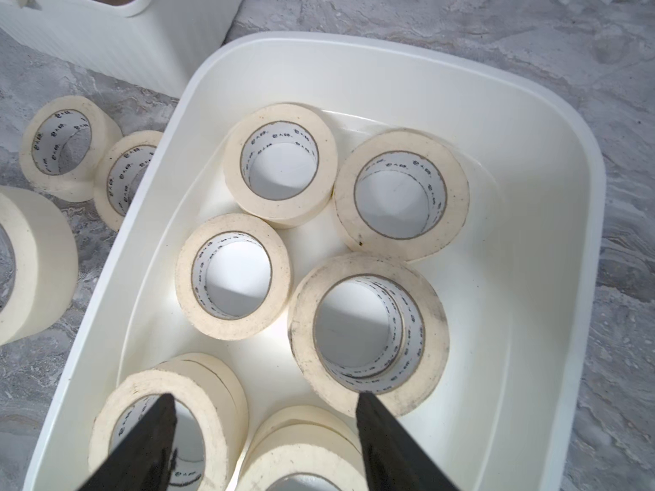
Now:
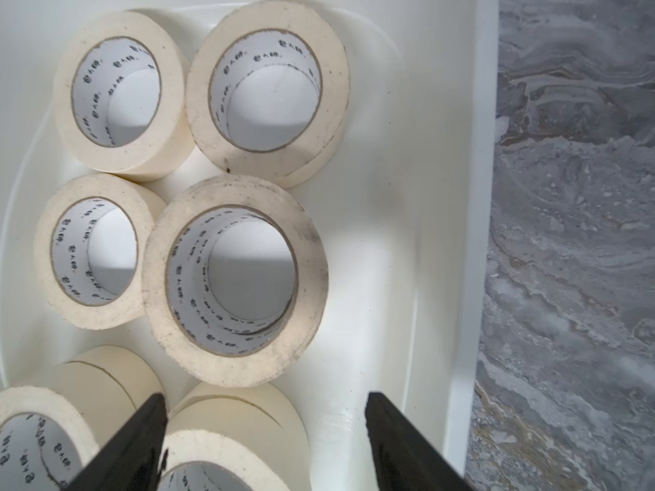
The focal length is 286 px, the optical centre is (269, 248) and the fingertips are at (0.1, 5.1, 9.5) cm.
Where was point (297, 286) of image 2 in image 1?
[421, 351]
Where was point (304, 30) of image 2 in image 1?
[438, 161]
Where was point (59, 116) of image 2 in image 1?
[225, 163]
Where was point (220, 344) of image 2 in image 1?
[342, 380]
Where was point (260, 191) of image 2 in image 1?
[404, 272]
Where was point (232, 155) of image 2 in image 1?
[366, 233]
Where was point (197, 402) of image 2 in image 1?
[297, 424]
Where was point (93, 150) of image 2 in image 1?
[250, 196]
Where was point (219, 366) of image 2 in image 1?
[348, 398]
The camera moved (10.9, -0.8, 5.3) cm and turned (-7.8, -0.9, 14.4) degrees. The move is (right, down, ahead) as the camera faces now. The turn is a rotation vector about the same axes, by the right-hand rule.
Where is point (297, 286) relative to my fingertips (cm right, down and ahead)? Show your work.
Same point in image 1: (421, 351)
Lens distortion: small
Without the rotation = (421, 351) rotated by (7.8, 0.9, -14.4) degrees = (438, 270)
Shift in x = 438 - 297 = 141 px
Pixels from centre = 438 - 269 = 169 px
Depth = (focal length * move right - pixels from centre * move ahead) / shift = (286 * 10.9 - 169 * 5.3) / 141 = (3117.4 - 895.7) / 141 = 2221.7 / 141 = 15.8 cm
Right of the camera: about 1.5 cm
Down from the camera: about 1.9 cm
Offset = (right, down, depth) - fingertips = (1.5, 1.9, 15.8) - (0.1, 5.1, 9.5) = (1.4, -3.2, 6.3) cm
Between the fingers? no
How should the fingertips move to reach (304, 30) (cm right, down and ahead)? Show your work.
Same point in image 1: (438, 161)
Lens distortion: small
Without the rotation = (438, 161) rotated by (7.8, 0.9, -14.4) degrees = (421, 72)
Shift in x = 421 - 304 = 117 px
Pixels from centre = 421 - 269 = 152 px
Depth = (focal length * move right - pixels from centre * move ahead) / shift = (286 * 10.9 - 152 * 5.3) / 117 = (3117.4 - 805.6) / 117 = 2311.8 / 117 = 19.8 cm
Right of the camera: about 2.4 cm
Down from the camera: about -14.1 cm
Offset = (right, down, depth) - fingertips = (2.4, -14.1, 19.8) - (0.1, 5.1, 9.5) = (2.3, -19.2, 10.3) cm
Between the fingers? no
